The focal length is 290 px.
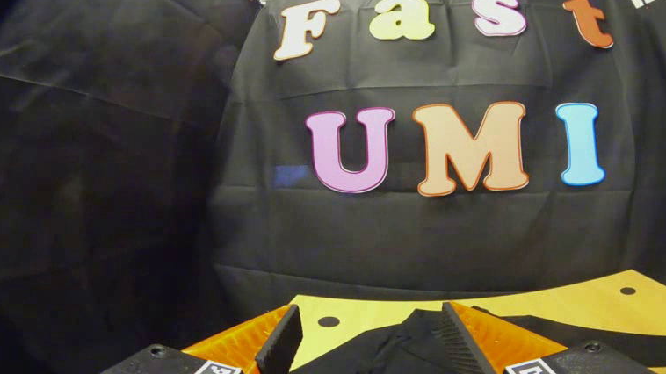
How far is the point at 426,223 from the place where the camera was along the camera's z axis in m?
0.806

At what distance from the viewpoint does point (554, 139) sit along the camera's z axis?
0.630 meters

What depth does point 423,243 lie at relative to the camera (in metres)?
0.811

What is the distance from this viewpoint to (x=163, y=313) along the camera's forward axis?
66.9cm

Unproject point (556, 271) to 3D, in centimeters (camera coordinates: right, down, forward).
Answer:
(67.5, 31.7, 62.0)

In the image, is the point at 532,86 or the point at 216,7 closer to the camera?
the point at 532,86

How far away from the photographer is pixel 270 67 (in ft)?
3.336

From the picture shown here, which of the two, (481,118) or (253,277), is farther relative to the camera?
(253,277)

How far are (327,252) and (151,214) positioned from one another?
581mm

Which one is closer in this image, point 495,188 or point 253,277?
point 495,188

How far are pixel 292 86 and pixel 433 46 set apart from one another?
0.540 meters

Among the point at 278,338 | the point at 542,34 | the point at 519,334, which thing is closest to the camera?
the point at 519,334

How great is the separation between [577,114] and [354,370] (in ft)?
3.205

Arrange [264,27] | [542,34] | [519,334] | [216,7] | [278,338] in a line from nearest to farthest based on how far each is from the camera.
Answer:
1. [519,334]
2. [278,338]
3. [542,34]
4. [216,7]
5. [264,27]

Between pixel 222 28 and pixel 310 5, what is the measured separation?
1.279ft

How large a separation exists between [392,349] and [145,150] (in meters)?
0.796

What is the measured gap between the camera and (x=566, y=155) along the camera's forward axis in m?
0.615

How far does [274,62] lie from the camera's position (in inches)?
39.82

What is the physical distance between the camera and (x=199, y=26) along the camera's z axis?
730mm

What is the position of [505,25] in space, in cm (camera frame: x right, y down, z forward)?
(57.0, -63.1, 66.4)

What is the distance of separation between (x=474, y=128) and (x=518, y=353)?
80.1cm

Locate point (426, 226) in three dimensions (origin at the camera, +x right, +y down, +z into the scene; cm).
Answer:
(28.2, 13.8, 80.6)

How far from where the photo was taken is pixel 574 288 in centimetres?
53.3
